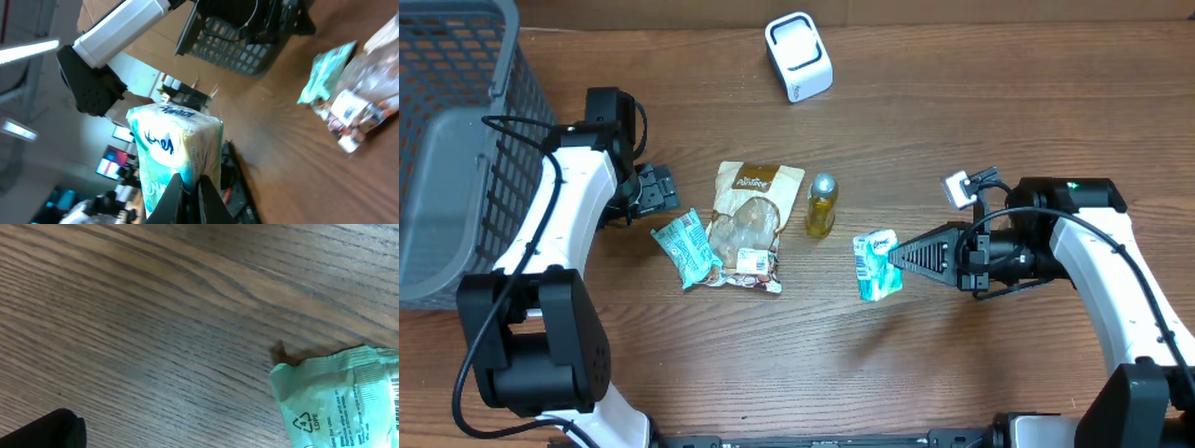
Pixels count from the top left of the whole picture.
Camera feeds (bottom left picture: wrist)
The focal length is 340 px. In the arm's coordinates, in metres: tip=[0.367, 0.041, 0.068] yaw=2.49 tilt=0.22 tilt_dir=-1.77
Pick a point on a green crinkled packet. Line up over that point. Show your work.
Green crinkled packet: at (371, 419)
Spot straight below the gripper: (254, 340)
Gap right in the picture ≈ 0.052 m
Gap up in the picture ≈ -0.025 m
Picture right, in the arm's axes = (cos(yaw), sin(yaw)) = (cos(2.49), sin(2.49)) = (-0.795, 0.606)
Picture up, in the arm's axes = (-sin(yaw), cos(yaw)) = (-0.606, -0.795)
Move = gap right × picture right + gap up × picture up = 0.052 × (-0.795, 0.606) + (-0.025) × (-0.606, -0.795) = (-0.026, 0.051) m
Goal = tip + move = (0.367, 0.041) + (-0.026, 0.051) = (0.341, 0.092) m
Distance to move = √((-0.026)² + 0.051²) = 0.057 m
Lined up before moving (within 0.02 m)? 0.057 ≥ 0.02, so no
